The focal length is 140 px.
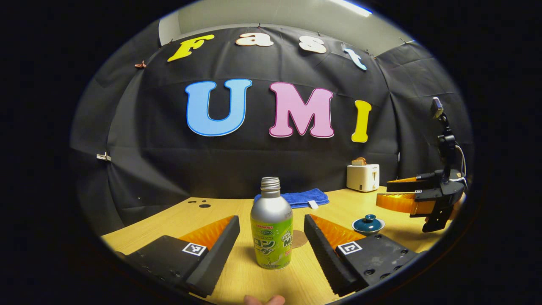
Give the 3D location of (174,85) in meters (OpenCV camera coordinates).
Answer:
(-0.553, -0.442, 0.512)

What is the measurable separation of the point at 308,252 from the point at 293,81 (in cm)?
82.9

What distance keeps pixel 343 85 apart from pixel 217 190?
3.554 feet

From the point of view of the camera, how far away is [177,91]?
0.521 m

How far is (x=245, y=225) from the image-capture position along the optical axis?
0.370m

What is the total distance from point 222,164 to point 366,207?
2.242ft

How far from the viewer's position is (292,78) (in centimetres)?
65.9

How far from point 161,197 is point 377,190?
1.294 m

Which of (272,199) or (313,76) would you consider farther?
(313,76)

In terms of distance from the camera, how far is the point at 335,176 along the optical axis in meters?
0.777

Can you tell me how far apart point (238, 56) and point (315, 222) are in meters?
0.889

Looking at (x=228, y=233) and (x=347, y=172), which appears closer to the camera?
(x=228, y=233)

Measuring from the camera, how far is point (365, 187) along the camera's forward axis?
0.675m

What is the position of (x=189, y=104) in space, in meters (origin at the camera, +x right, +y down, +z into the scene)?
(-0.420, -0.285, 0.549)

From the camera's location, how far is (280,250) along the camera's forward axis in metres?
0.154

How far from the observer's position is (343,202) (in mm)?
538

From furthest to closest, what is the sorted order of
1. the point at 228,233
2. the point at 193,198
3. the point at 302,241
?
the point at 193,198 > the point at 302,241 > the point at 228,233

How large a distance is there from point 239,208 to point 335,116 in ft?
2.526

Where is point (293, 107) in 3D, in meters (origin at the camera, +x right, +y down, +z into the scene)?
(0.100, -0.281, 0.668)

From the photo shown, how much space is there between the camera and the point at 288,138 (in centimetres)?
68.1

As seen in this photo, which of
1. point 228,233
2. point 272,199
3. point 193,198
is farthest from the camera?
point 193,198

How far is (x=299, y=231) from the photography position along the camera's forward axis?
30.0 cm
